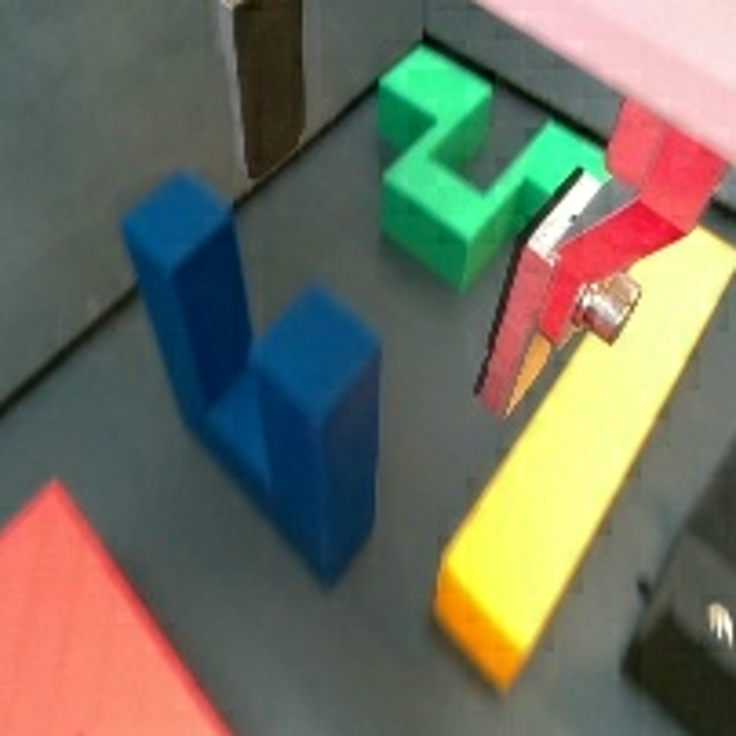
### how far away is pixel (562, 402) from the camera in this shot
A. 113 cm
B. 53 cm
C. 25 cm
C. 25 cm

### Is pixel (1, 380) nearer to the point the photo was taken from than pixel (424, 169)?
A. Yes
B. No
A. Yes

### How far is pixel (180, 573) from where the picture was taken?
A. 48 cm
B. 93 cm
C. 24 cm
C. 24 cm

